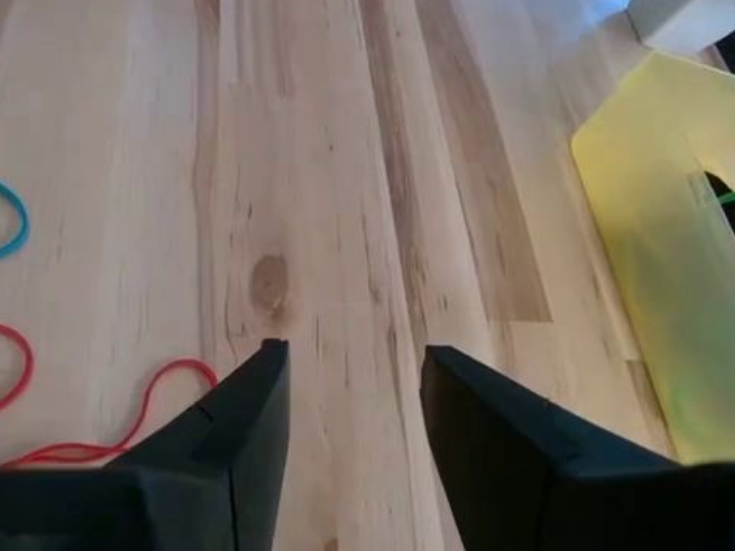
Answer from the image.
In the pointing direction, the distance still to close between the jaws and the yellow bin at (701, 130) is 26.2 centimeters.
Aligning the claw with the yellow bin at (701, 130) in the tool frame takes 25.5 centimeters right and 2.5 centimeters up.
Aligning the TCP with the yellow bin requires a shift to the right.
